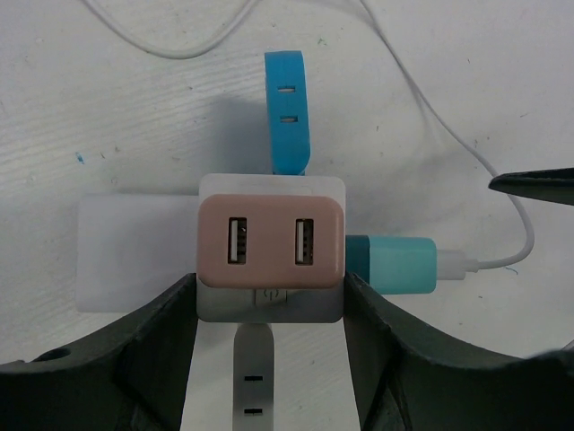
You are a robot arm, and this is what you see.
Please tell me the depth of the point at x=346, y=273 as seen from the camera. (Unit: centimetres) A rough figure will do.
14 cm

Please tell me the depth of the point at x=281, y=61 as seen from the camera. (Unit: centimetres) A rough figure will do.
15 cm

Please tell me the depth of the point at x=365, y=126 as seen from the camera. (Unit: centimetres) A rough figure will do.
24 cm

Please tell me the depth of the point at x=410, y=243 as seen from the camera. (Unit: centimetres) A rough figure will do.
16 cm

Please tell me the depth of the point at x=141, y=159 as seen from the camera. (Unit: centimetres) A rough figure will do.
19 cm

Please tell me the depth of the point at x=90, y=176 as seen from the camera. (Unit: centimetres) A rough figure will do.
18 cm

